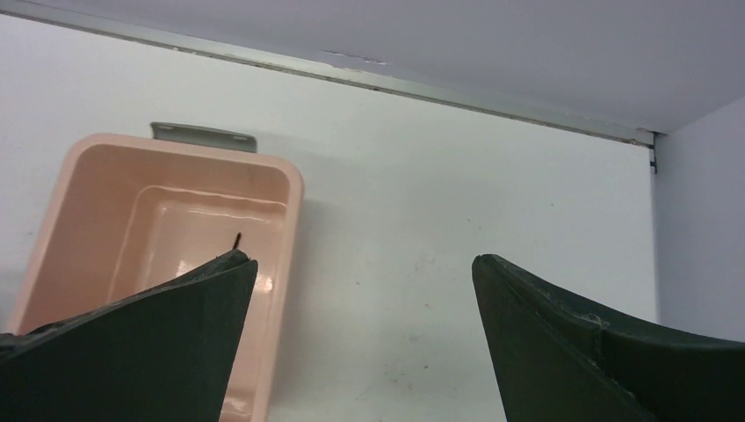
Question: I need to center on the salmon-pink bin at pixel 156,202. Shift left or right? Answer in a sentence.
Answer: The lateral correction needed for the salmon-pink bin at pixel 156,202 is to the left.

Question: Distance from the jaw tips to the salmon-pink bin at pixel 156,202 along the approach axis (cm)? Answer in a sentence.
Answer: Along the tool axis, the salmon-pink bin at pixel 156,202 sits beyond the tool tip by 22.4cm.

